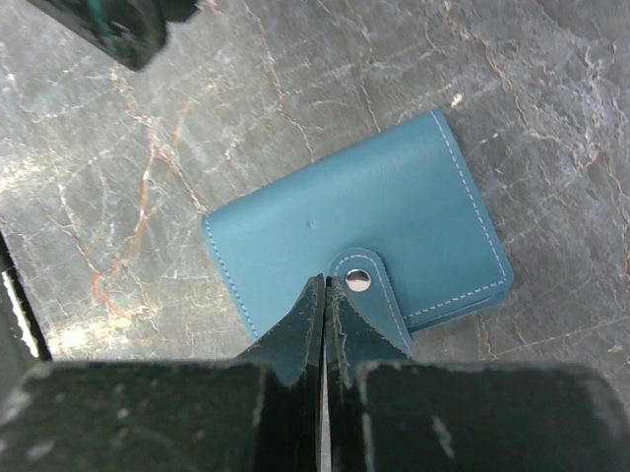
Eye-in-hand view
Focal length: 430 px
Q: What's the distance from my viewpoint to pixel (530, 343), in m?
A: 0.173
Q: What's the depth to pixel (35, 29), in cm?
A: 19.6
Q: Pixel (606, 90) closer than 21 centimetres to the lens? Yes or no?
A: Yes
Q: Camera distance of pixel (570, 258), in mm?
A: 165
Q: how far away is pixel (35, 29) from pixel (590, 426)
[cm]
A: 24.6
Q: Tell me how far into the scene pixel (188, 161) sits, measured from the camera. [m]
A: 0.191
